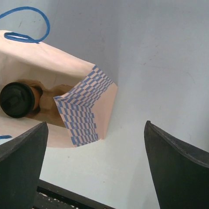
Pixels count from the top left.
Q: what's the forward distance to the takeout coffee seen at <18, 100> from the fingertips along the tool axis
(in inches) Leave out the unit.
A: 8
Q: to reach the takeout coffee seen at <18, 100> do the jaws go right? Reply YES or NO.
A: NO
